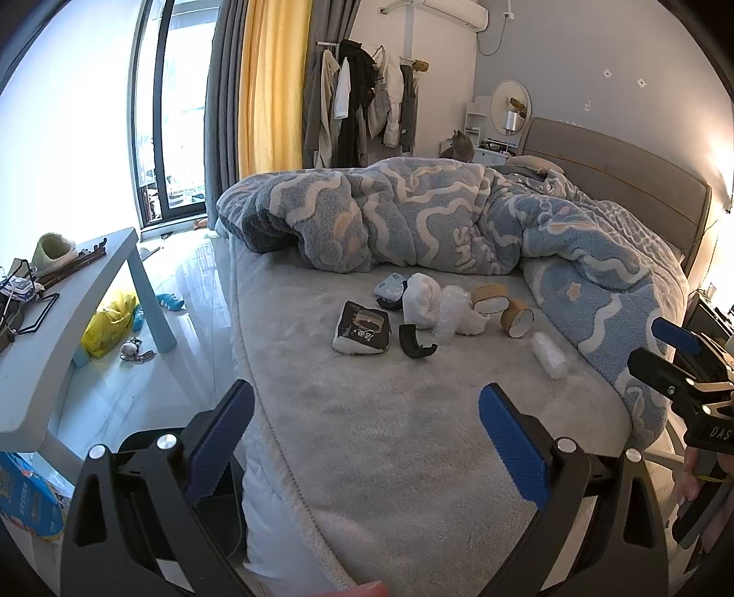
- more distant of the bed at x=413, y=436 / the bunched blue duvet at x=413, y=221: the bunched blue duvet
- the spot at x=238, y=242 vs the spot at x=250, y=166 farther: the spot at x=250, y=166
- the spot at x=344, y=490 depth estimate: 0.175 m
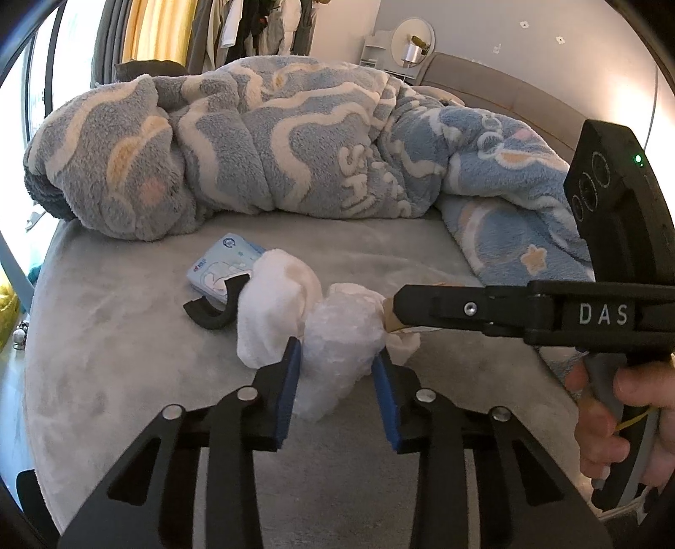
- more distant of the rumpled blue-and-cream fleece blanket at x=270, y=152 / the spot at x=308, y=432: the rumpled blue-and-cream fleece blanket at x=270, y=152
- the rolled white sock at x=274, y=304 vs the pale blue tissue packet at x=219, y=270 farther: the pale blue tissue packet
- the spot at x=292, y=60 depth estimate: 0.255 m
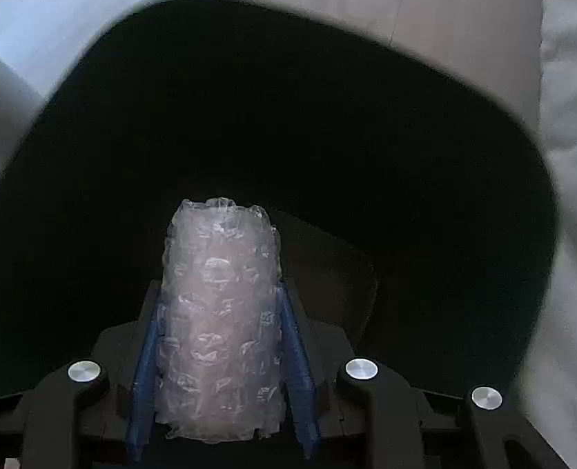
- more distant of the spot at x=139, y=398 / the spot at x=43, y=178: the spot at x=43, y=178
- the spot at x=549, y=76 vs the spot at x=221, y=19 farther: the spot at x=549, y=76
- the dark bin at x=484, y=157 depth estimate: 0.174 m
